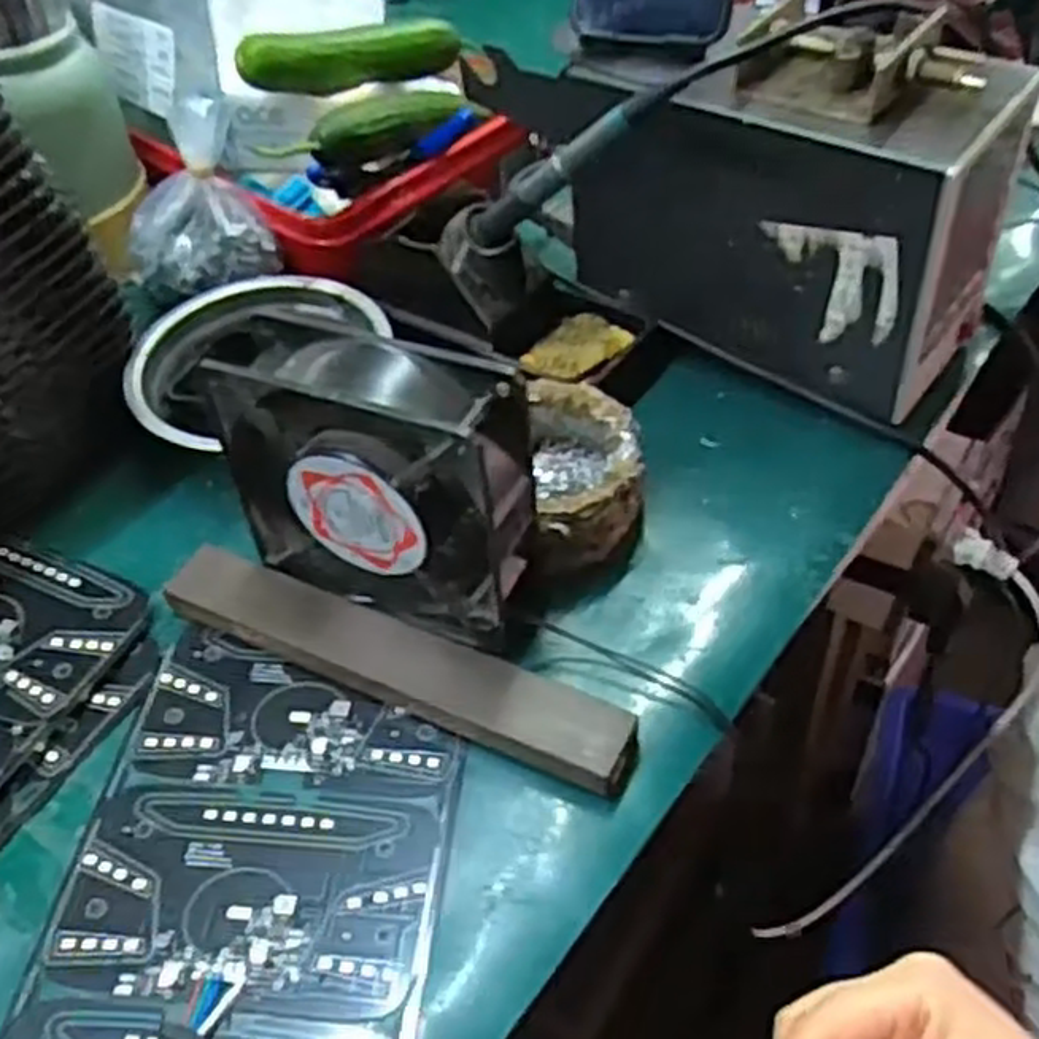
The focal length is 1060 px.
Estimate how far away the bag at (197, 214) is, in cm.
57.1
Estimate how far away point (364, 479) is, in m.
0.40
